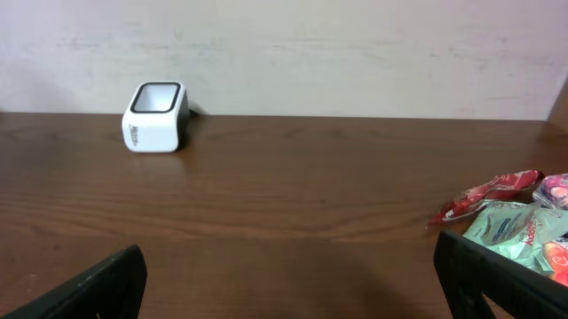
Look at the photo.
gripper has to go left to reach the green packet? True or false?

False.

